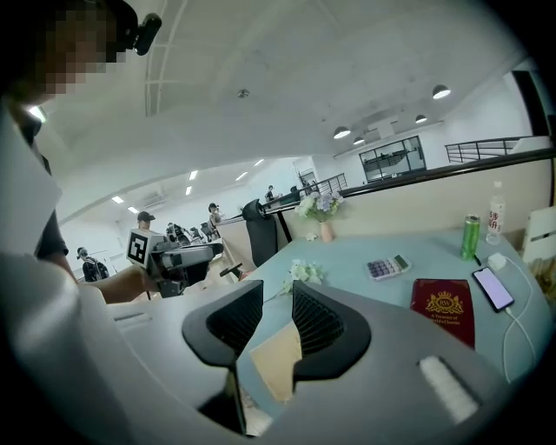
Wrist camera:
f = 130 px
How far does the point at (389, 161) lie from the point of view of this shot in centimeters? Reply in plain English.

Close to 497 cm.

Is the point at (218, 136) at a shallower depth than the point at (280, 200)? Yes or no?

Yes.

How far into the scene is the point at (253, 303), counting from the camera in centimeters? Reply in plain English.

8 cm or so.

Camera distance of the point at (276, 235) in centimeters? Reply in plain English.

93 cm.

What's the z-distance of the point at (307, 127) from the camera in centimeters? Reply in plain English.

Looks like 423 cm.

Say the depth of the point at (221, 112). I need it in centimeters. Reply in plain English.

Looks like 225 cm.

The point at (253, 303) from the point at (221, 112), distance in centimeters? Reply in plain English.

About 338 cm.

